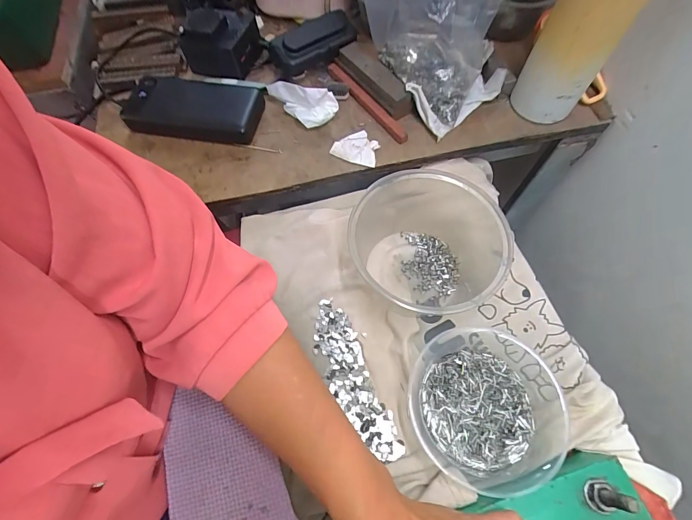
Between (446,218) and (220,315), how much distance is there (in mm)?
274

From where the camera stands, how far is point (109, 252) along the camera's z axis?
18.9cm

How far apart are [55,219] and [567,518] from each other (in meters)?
0.360

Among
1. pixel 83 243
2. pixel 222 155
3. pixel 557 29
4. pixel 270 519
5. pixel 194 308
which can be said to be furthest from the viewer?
pixel 222 155

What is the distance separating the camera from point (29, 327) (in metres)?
0.159

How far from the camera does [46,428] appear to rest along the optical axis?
168 millimetres

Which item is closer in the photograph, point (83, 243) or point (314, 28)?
point (83, 243)

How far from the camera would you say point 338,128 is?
428mm

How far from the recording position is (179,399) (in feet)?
1.081

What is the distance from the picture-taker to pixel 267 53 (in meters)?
0.460

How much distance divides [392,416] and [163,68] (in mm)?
497

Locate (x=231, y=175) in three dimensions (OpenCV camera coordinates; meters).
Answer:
(-0.128, -0.095, 0.398)

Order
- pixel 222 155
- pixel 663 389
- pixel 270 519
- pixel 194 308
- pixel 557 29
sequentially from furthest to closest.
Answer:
pixel 663 389 → pixel 222 155 → pixel 557 29 → pixel 270 519 → pixel 194 308

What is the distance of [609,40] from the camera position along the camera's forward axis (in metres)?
0.321

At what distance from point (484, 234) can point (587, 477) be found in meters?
0.227

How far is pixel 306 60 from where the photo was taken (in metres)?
0.434

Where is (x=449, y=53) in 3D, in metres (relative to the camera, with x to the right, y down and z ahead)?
(0.115, -0.229, 0.394)

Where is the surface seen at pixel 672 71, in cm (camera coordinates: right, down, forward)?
(30.4, -17.6, 33.1)

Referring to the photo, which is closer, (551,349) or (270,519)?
(270,519)

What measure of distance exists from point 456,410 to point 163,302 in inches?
9.55

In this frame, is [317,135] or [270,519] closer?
[270,519]

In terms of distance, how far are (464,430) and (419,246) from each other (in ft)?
0.617

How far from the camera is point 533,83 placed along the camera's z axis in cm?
39.1
